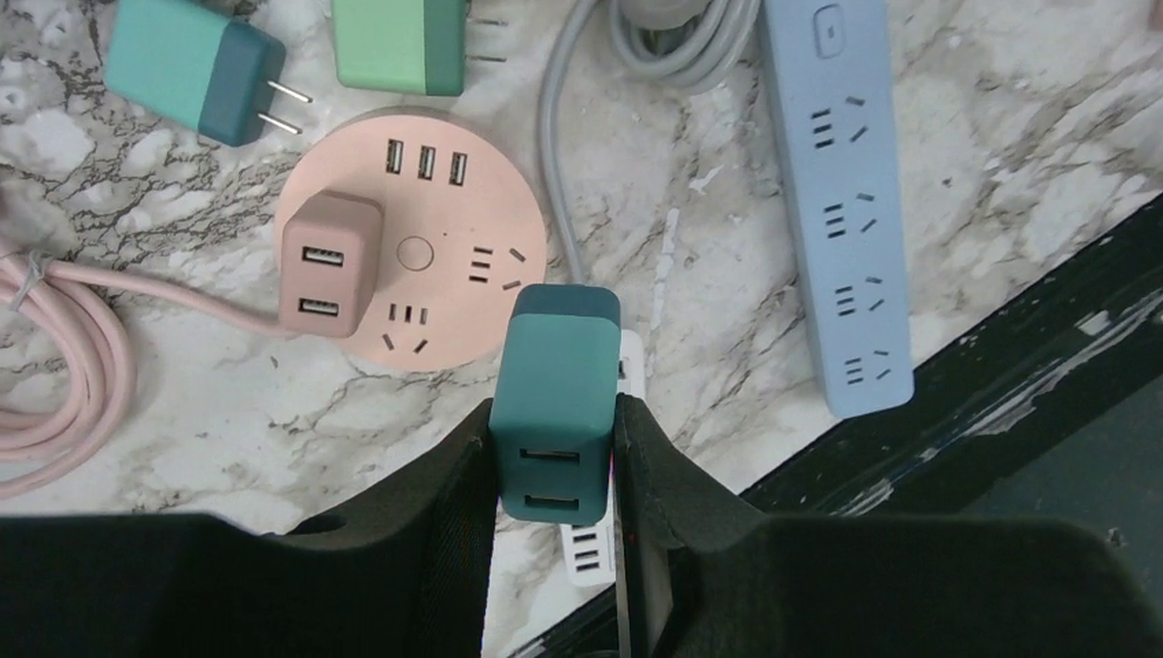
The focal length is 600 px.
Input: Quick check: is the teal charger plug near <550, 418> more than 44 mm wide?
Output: nope
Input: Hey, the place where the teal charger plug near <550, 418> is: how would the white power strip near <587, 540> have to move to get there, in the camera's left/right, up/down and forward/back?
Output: left by 8 mm / up by 94 mm / back by 202 mm
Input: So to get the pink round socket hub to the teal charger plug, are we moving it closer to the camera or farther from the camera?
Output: closer
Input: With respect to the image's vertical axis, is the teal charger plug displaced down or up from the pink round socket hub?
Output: down
